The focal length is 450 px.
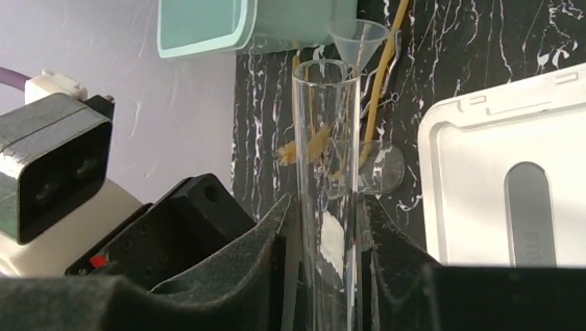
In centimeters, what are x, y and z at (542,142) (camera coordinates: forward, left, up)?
(29.4, -17.4, 1.6)

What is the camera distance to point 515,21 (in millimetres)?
324

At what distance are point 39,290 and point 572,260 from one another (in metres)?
0.32

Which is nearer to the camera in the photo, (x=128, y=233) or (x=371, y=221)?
(x=371, y=221)

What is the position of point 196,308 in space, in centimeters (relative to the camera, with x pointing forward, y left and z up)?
(4.5, 0.9, -1.4)

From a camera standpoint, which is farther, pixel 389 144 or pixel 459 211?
pixel 389 144

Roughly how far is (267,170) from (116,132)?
0.855 feet

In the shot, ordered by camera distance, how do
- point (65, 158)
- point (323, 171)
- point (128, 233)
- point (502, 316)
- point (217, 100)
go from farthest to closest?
point (217, 100), point (128, 233), point (65, 158), point (323, 171), point (502, 316)

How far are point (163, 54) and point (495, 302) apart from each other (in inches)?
24.89

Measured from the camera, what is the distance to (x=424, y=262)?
0.08 metres

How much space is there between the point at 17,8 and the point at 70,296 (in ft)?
2.52

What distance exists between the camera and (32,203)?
0.17 m

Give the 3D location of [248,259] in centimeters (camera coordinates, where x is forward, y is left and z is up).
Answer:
(9.1, 0.8, -1.8)

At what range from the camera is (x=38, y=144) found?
161mm

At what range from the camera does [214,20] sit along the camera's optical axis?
0.66 metres

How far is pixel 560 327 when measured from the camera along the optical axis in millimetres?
29

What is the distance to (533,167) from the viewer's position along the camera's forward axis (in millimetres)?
300

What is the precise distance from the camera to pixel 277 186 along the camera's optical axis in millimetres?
661

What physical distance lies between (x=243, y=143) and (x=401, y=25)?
395 mm

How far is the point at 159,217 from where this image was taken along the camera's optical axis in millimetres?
207

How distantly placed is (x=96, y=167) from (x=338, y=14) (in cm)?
34.3

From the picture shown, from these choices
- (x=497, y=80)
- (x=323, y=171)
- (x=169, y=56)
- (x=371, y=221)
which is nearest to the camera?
(x=371, y=221)
